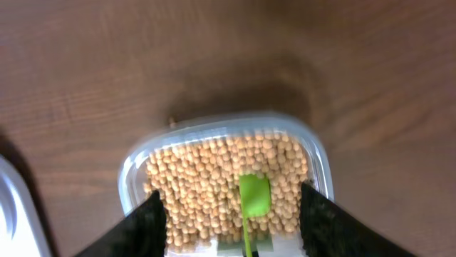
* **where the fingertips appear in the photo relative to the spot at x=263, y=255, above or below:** above
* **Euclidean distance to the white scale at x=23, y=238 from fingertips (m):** 0.296
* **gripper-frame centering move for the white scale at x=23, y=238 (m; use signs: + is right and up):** -0.230, -0.151
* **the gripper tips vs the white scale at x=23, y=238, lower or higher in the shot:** higher
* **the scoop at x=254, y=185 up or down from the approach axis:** down
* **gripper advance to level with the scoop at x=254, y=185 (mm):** 75
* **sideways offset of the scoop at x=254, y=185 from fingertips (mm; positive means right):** +22
